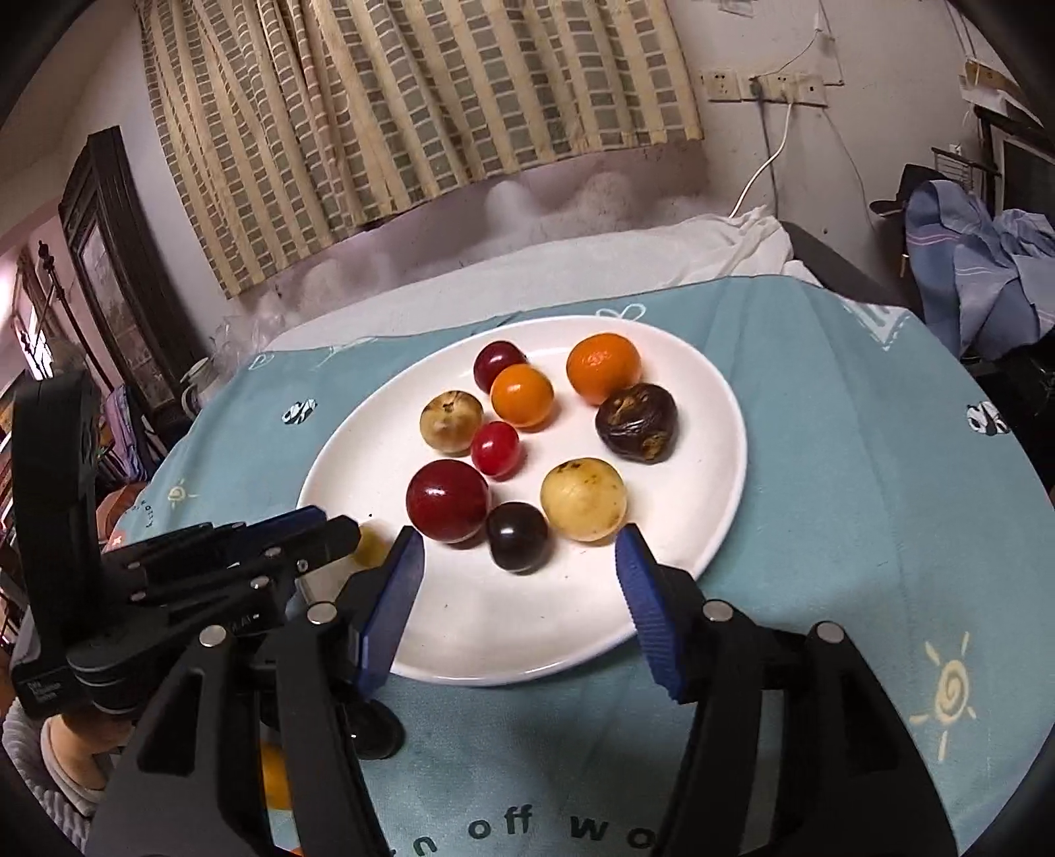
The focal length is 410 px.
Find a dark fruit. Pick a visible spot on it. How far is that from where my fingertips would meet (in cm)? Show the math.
Where the fingertips would meet: at (525, 542), depth ≈ 12.9 cm
Dark fruit: at (518, 536), depth ≈ 17.3 cm
Forward = object depth − fingertip depth = 17.3 − 12.9 = 4.4 cm
Right of the fingertips ≈ -0.3 cm
Down from the fingertips ≈ 0.9 cm
Straight-line distance = √(forward² + right² + down²) = √(4.4² + (-0.3)² + 0.9²) = 4.5 cm
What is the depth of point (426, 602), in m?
0.181
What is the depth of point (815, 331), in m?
0.206
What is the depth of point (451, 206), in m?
0.914
